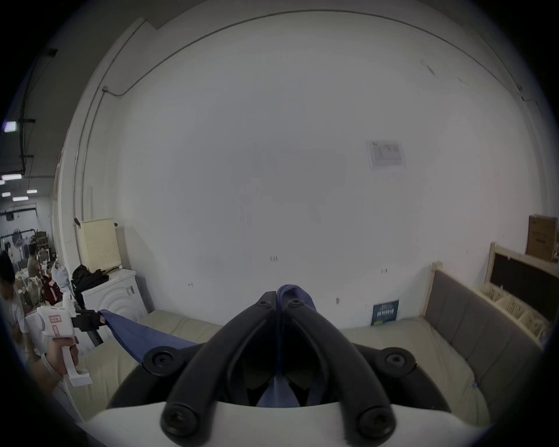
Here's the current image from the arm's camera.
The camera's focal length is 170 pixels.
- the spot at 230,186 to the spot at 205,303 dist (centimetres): 83
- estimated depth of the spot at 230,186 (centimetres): 90
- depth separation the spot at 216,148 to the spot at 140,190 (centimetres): 18
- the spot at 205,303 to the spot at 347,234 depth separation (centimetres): 23
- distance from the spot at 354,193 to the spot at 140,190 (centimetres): 162
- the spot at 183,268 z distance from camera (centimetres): 103
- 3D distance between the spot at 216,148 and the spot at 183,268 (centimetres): 85
